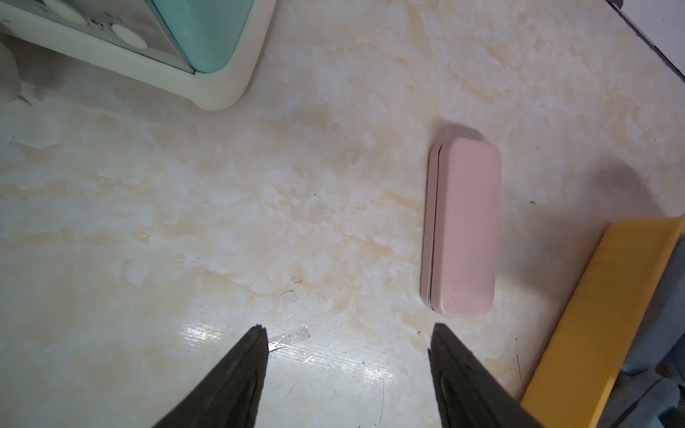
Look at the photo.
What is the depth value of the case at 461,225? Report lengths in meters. Somewhere near 0.222 m.
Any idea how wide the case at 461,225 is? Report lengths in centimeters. Roughly 7.1 cm.
